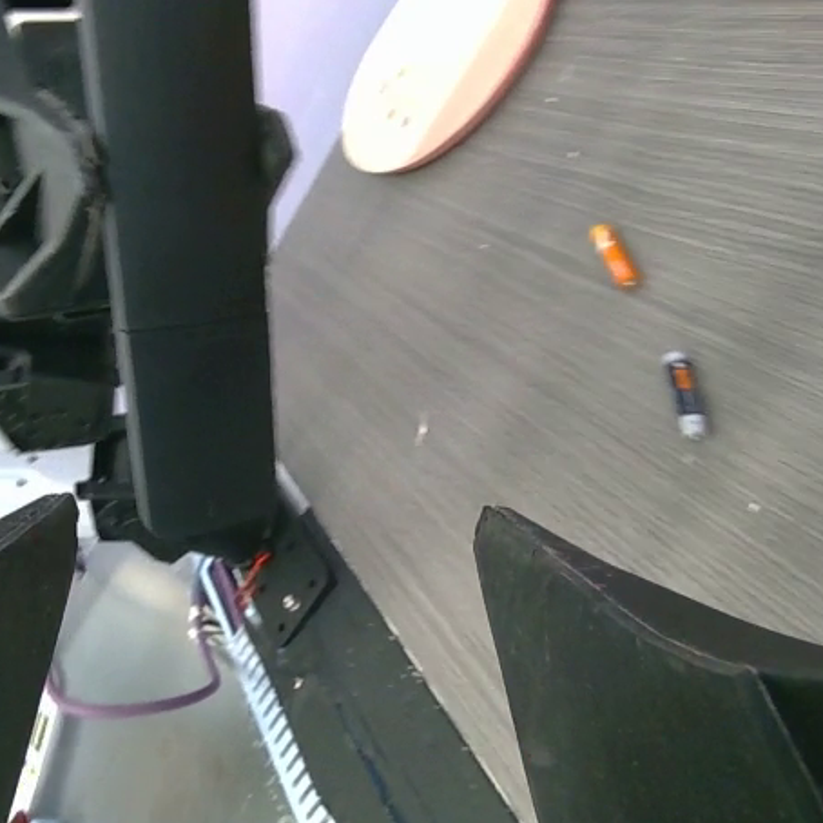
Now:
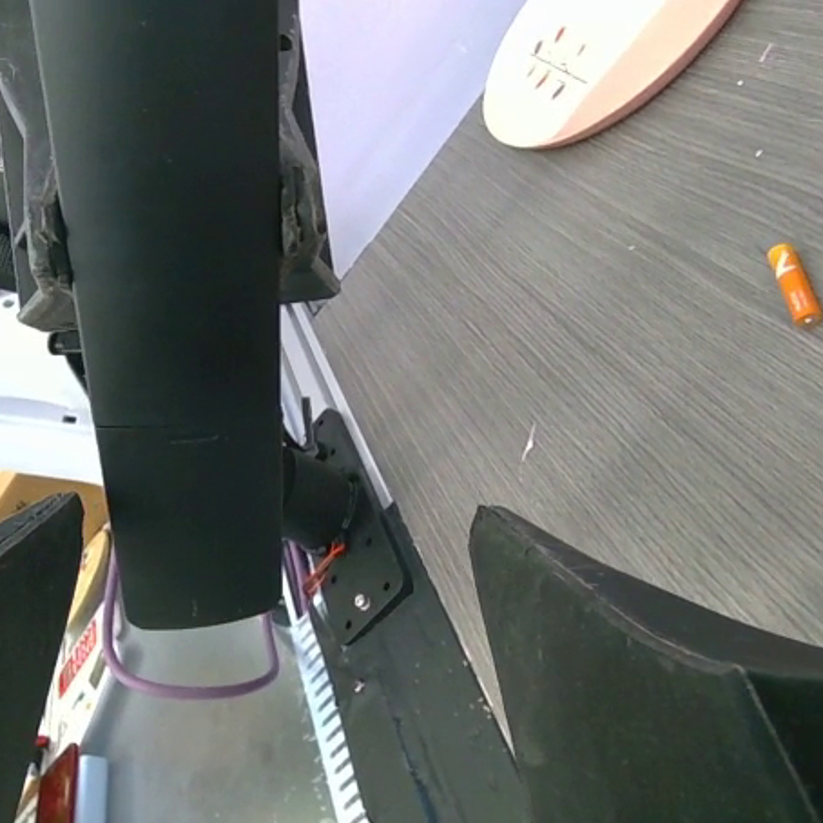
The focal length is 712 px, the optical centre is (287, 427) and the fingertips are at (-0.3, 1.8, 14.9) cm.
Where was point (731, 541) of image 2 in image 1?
[598, 478]
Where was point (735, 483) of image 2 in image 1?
[594, 429]
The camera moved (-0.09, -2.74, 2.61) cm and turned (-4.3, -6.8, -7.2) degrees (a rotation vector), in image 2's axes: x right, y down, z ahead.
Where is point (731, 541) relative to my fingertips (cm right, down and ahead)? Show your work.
Match in image 1: (598, 478)
Lens distortion: small
With the camera's turn undone = (598, 478) rotated by (4.3, 6.8, 7.2) degrees = (696, 472)
Shift in y = 472 - 541 = -69 px
Pixels from centre = 472 - 427 = 45 px
Depth = (focal length * move down - pixels from centre * move ahead) / shift = (712 * (-2.74) - 45 * 2.61) / (-69) = (-1950.88 - 117.45) / (-69) = -2068.33 / (-69) = 30.0 cm
Right of the camera ≈ 18.9 cm
Down from the camera ≈ 4.9 cm
From the fingertips = (right, down, depth) - fingertips = (18.9, 4.9, 30.0) - (-0.3, 1.8, 14.9) = (19.2, 3.1, 15.1) cm
If I closed now, would that point be between the fingertips? no
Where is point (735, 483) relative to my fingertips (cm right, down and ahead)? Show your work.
Match in image 1: (594, 429)
Lens distortion: small
With the camera's turn undone = (594, 429) rotated by (4.3, 6.8, 7.2) degrees = (701, 420)
Shift in y = 420 - 483 = -63 px
Pixels from centre = 420 - 427 = -7 px
Depth = (focal length * move down - pixels from centre * move ahead) / shift = (712 * (-2.74) - (-7) * 2.61) / (-63) = (-1950.88 - (-18.27)) / (-63) = -1932.61 / (-63) = 30.7 cm
Right of the camera ≈ 19.6 cm
Down from the camera ≈ 2.4 cm
From the fingertips = (right, down, depth) - fingertips = (19.6, 2.4, 30.7) - (-0.3, 1.8, 14.9) = (19.9, 0.6, 15.8) cm
If I closed now, would that point be between the fingertips? no
